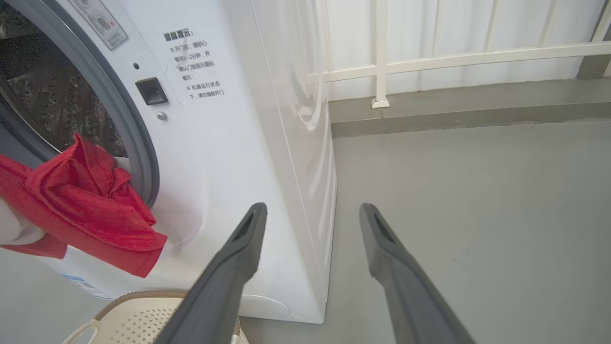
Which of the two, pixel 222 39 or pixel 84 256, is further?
pixel 84 256

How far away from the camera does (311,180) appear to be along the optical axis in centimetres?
36.3

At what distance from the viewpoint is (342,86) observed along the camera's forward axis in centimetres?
102.8

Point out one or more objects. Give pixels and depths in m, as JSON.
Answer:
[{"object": "white railing", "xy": [430, 63], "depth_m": 0.887}, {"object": "washing machine", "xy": [267, 120], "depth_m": 0.200}]

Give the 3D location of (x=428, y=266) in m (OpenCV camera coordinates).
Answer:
(0.269, 0.204, 0.508)

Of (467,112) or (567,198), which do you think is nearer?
(567,198)

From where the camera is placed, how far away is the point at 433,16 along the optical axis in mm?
822

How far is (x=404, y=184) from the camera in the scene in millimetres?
718

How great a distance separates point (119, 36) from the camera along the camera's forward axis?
17.6 centimetres

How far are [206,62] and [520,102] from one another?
111.3 cm

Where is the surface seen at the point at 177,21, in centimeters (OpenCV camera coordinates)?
(-8.5, -10.0, 14.7)

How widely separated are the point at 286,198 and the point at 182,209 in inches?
6.02

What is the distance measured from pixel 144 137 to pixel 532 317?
66.6 cm

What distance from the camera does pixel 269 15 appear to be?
0.680 ft

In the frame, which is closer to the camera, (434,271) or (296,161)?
(296,161)

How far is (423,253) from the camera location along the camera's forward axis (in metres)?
0.534

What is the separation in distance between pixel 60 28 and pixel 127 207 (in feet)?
0.586

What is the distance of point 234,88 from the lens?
17.0 centimetres
